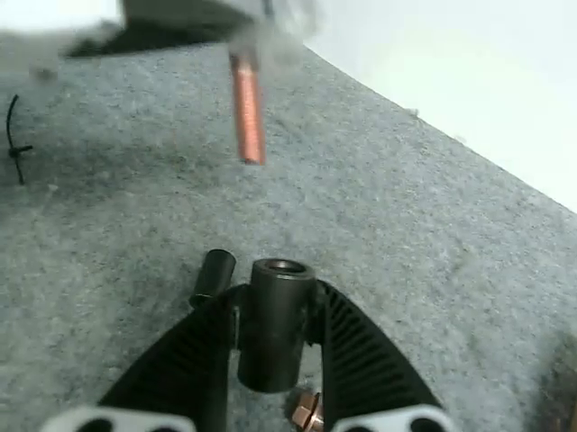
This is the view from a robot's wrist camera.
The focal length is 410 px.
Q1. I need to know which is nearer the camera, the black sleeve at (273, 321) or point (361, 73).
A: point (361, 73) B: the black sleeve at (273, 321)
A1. B

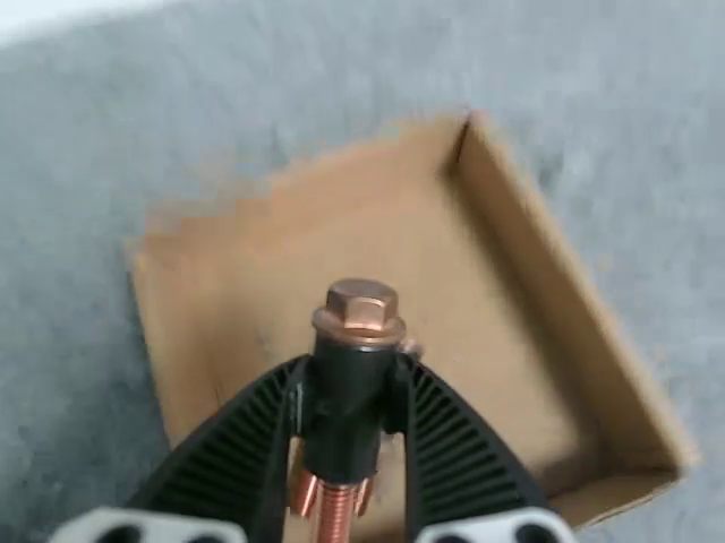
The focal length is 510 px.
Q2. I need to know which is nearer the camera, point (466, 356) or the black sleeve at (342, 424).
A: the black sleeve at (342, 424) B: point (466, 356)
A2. A

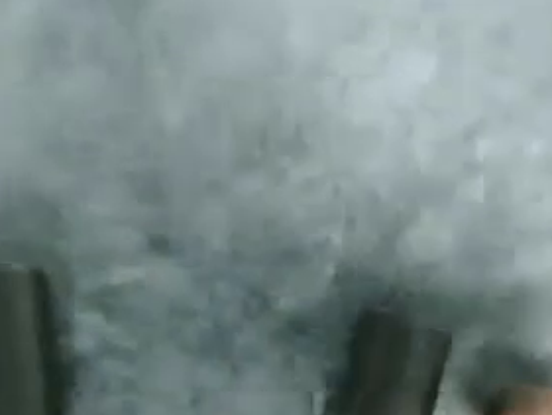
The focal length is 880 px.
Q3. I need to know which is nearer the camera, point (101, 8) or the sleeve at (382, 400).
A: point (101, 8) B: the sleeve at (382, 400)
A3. B

